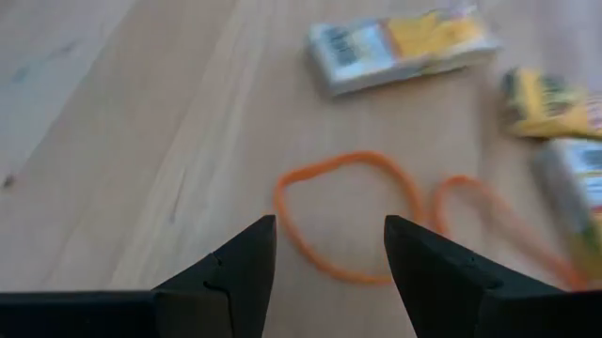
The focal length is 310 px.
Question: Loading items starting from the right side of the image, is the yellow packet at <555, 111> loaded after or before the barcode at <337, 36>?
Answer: before

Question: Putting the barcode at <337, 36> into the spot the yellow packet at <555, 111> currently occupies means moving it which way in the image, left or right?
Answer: right

